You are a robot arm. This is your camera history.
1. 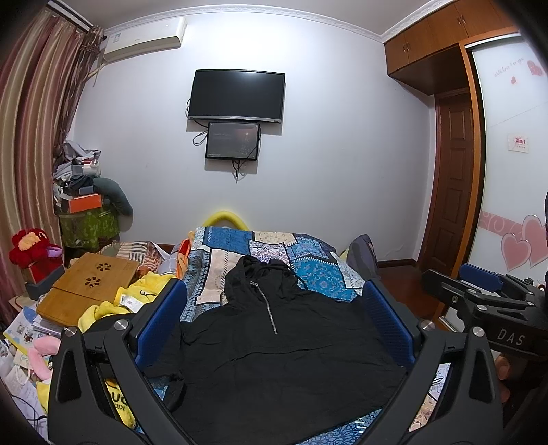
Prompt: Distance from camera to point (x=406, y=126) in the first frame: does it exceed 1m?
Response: Yes.

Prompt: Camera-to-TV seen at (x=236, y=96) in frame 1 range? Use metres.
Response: 1.37

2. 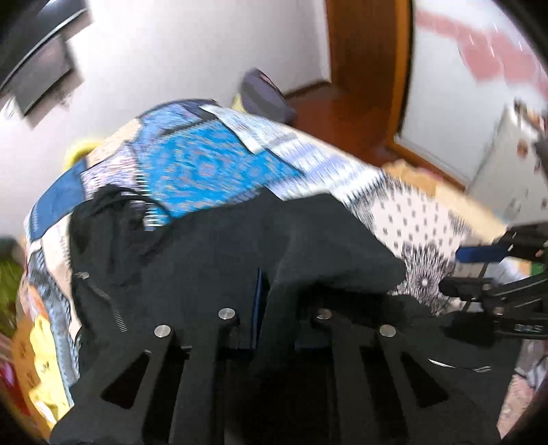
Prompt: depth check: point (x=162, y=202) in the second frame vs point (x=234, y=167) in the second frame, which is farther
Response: point (x=234, y=167) in the second frame

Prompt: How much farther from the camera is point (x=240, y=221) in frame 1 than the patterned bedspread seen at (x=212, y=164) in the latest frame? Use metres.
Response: 1.31

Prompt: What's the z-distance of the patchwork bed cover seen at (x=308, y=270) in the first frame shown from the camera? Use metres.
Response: 0.79

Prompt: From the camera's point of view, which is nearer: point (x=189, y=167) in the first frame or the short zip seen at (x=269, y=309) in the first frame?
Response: short zip seen at (x=269, y=309) in the first frame

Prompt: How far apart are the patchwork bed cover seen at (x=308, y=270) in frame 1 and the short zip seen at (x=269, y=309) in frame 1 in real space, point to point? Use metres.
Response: 0.30

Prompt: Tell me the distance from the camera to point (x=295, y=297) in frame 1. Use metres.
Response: 0.58

